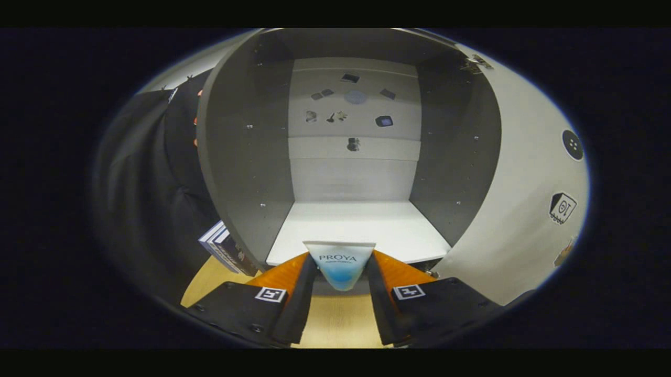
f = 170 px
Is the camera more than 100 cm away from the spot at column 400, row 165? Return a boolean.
False

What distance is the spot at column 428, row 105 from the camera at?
Its depth is about 33.1 cm.

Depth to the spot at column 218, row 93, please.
Around 11.8 cm.

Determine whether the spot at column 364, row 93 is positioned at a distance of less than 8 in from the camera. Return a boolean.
False

